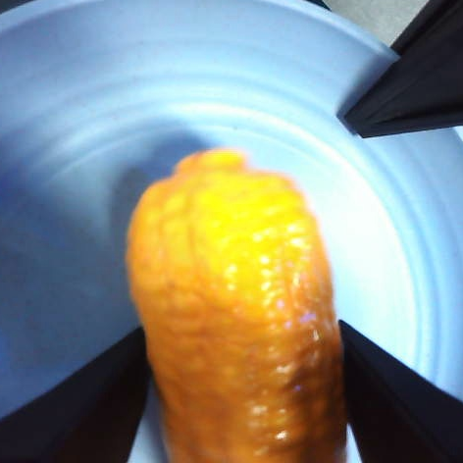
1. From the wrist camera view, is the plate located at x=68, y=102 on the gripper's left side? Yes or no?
yes
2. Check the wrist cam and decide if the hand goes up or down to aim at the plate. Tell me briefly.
Up, in the camera frame.
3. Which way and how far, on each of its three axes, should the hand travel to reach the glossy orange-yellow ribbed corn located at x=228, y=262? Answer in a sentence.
I'd say 5 mm to the left, 28 mm up and 13 mm back.
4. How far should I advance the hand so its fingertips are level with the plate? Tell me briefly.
The plate: 30 mm.
